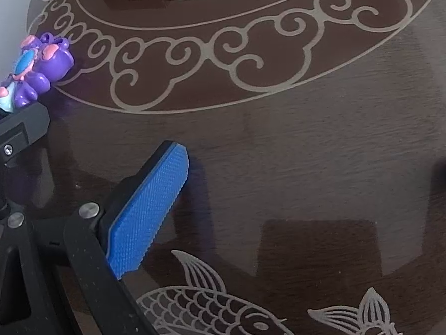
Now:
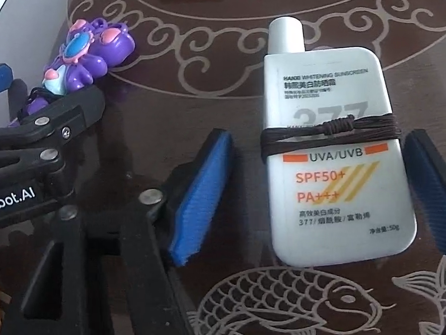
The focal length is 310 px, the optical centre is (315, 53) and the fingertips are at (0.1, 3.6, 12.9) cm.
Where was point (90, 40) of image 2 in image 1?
[34, 57]
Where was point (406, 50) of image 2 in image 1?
[339, 57]
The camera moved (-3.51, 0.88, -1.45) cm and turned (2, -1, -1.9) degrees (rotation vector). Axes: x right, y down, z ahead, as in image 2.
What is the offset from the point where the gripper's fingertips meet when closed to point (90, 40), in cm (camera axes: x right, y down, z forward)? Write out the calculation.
In image 1: (34, 57)
Lens distortion: too large to triangulate
Depth by eye: about 13.7 cm
Right of the camera: about -12.3 cm
Down from the camera: about -0.7 cm
Offset = (right, down, depth) - fingertips = (-12.3, -0.7, 13.7) - (0.1, 3.6, 12.9) = (-12.4, -4.3, 0.8) cm
Would closing now pinch that exact spot? no
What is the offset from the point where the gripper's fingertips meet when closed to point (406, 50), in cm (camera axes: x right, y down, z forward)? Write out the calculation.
In image 1: (339, 57)
Lens distortion: small
Corrected for the turn = (339, 57) rotated by (-2, 1, 1.9) degrees = (344, 69)
Disparity in x = 344 - 406 = -62 px
Pixels from centre = 344 - 315 = 29 px
Depth = (focal length * move right - pixels from centre * move ahead) / disparity = (310 * (-3.51) - 29 * (-1.45)) / (-62) = (-1088.1 - (-42.05)) / (-62) = -1046.05 / (-62) = 16.9 cm
Right of the camera: about 5.1 cm
Down from the camera: about -0.1 cm
Offset = (right, down, depth) - fingertips = (5.1, -0.1, 16.9) - (0.1, 3.6, 12.9) = (5.0, -3.7, 4.0) cm
Would closing now pinch that exact spot? no
